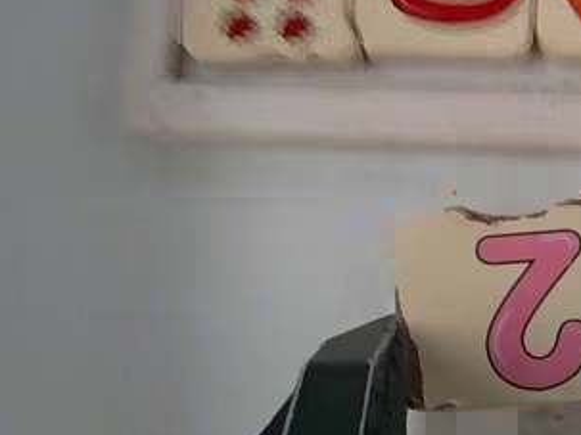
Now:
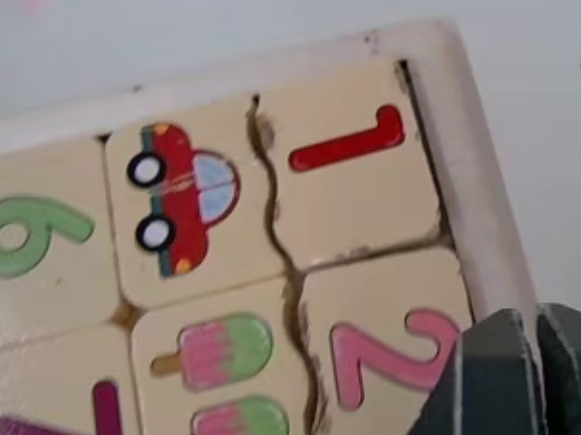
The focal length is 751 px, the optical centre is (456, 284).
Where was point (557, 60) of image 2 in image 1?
out of view
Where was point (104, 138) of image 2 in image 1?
out of view
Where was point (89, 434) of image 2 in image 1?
out of view
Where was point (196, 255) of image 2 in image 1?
out of view
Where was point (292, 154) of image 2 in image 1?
out of view
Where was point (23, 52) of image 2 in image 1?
out of view
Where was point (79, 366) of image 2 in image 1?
out of view
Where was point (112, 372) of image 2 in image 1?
out of view
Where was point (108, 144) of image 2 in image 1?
out of view
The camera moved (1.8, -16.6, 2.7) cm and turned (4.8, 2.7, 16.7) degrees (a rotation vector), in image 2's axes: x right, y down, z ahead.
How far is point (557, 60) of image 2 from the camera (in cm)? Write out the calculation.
In image 1: out of view, so can't triangulate
Depth by eye ≈ 13.8 cm
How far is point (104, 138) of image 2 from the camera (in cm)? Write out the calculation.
In image 1: out of view, so can't triangulate
Depth by eye ≈ 13.7 cm
